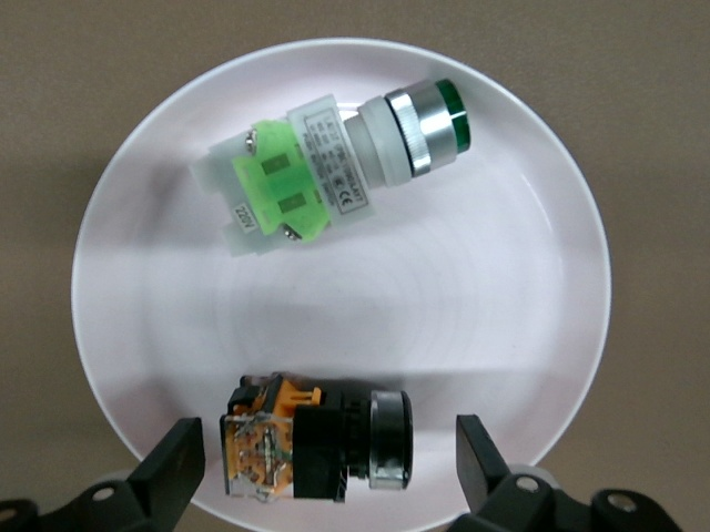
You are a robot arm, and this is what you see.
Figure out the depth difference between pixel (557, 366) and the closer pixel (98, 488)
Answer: The gap is 6.0 cm.
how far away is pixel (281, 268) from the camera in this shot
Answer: Looks like 16.0 cm.
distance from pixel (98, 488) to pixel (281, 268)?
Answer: Roughly 8.5 cm.
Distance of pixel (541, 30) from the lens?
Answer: About 14.3 cm from the camera.
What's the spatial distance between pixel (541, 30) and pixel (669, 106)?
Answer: Looks like 5.5 cm.
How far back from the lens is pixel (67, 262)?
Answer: Close to 15.8 cm.
